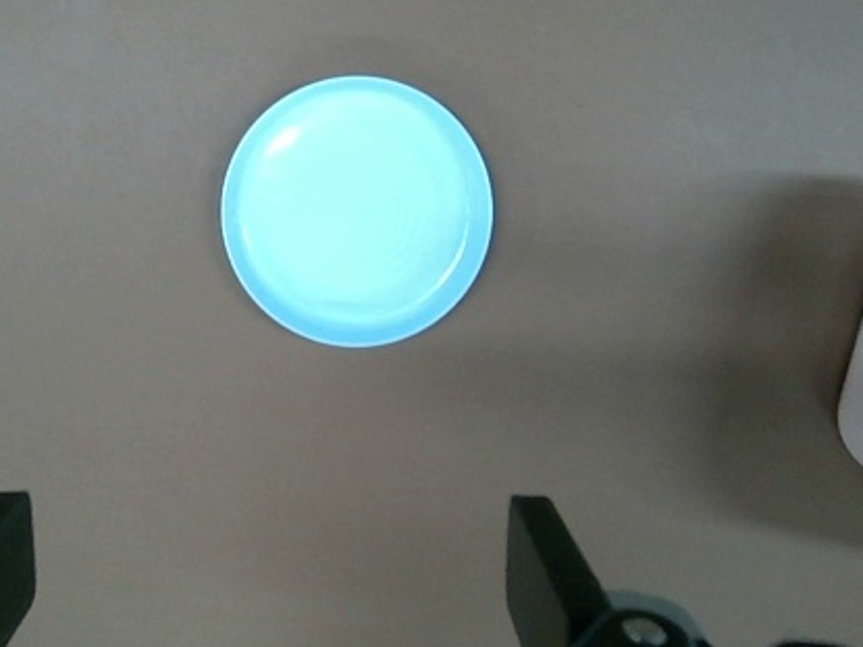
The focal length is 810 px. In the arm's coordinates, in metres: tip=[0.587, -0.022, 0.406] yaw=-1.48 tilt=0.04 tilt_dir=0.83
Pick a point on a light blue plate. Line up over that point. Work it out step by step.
Light blue plate: pixel (358, 200)
Where the gripper would land: (322, 289)
Gap right in the picture ≈ 0.027 m
Gap up in the picture ≈ 0.062 m
Picture right, in the arm's axes = (cos(yaw), sin(yaw)) = (cos(-1.48), sin(-1.48)) = (0.091, -0.996)
Picture up, in the arm's axes = (-sin(yaw), cos(yaw)) = (0.996, 0.091)
Move = gap right * picture right + gap up * picture up = 0.027 * (0.091, -0.996) + 0.062 * (0.996, 0.091) = (0.064, -0.021) m
New position = tip + move = (0.587, -0.022) + (0.064, -0.021) = (0.651, -0.043) m
Length of the move = sqrt(0.064^2 + (-0.021)^2) = 0.067 m
Lined up before moving (within 0.02 m)? 0.067 >= 0.02, so no
